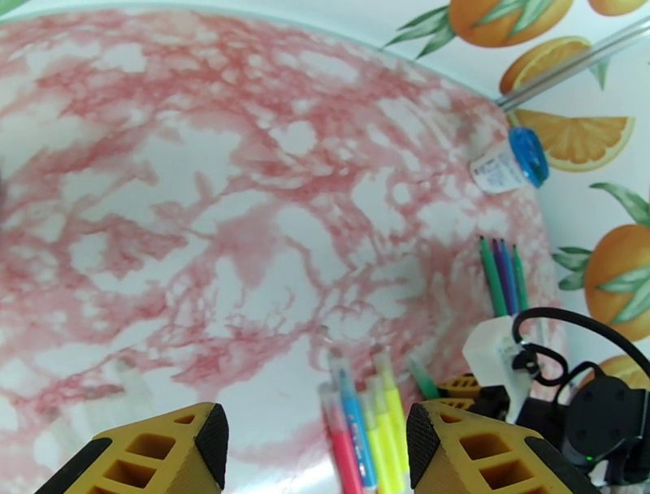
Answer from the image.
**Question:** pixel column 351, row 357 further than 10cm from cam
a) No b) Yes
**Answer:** b)

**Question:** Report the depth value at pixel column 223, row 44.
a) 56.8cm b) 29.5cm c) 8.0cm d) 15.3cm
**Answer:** b)

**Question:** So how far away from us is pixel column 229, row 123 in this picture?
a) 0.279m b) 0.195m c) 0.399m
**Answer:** a)

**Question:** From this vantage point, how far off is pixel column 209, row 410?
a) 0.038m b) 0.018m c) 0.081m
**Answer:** c)

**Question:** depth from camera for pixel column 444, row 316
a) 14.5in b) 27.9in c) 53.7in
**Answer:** a)

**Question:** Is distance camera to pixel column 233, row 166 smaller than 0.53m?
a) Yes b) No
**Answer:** a)

